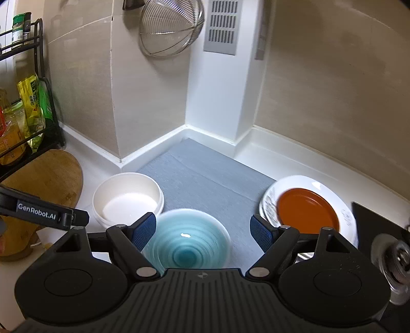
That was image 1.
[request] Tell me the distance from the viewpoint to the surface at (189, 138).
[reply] About 518 mm
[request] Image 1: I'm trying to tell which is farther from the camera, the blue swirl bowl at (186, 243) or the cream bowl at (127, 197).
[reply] The cream bowl
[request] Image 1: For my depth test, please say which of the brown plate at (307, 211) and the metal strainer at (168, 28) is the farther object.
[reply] The brown plate
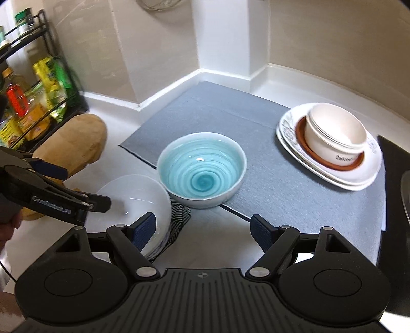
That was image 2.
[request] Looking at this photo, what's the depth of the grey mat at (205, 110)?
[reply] About 414 mm
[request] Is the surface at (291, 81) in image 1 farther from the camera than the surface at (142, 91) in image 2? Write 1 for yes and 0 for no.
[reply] 1
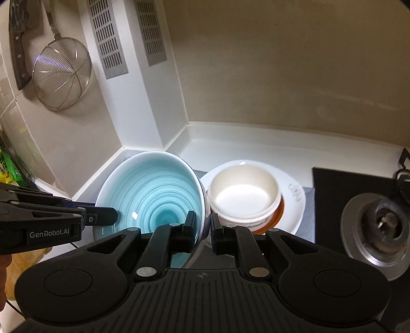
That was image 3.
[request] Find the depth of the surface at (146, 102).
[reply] About 403 mm
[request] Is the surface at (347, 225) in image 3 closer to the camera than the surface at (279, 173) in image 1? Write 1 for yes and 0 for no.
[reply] 1
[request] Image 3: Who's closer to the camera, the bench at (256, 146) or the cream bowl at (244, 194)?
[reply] The cream bowl
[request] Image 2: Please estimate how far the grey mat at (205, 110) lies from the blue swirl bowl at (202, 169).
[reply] About 173 mm
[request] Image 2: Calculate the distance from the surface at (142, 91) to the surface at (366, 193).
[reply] About 475 mm
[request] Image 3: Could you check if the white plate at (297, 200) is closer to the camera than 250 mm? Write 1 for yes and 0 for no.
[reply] 0
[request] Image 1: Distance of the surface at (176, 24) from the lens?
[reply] About 256 mm
